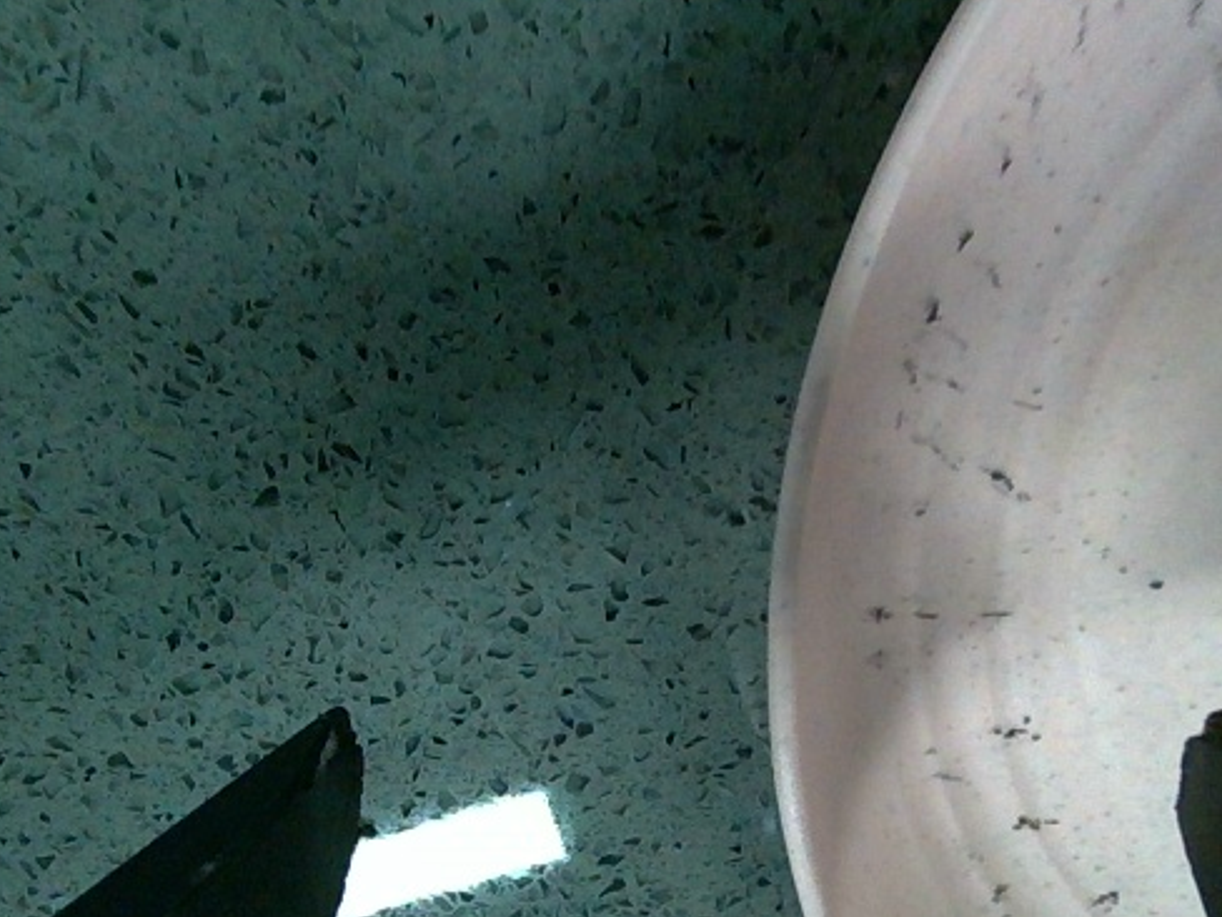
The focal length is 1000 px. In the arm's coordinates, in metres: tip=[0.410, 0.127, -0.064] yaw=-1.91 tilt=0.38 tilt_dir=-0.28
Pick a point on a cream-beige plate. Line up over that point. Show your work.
Cream-beige plate: pixel (1135, 467)
Spot straight below the gripper: (767, 748)
Error right in the picture ≈ 0.045 m
Error up in the picture ≈ 0.028 m
Picture right, in the arm's axes = (cos(yaw), sin(yaw)) = (cos(-1.91), sin(-1.91)) = (-0.333, -0.943)
Picture up, in the arm's axes = (-sin(yaw), cos(yaw)) = (0.943, -0.333)
Move = error right × picture right + error up × picture up = 0.045 × (-0.333, -0.943) + 0.028 × (0.943, -0.333) = (0.011, -0.052) m
Goal = tip + move = (0.410, 0.127) + (0.011, -0.052) = (0.421, 0.075) m
Length of the move = √(0.011² + (-0.052)²) = 0.053 m
Lined up to begin with (within 0.02 m)? 0.053 ≥ 0.02, so no
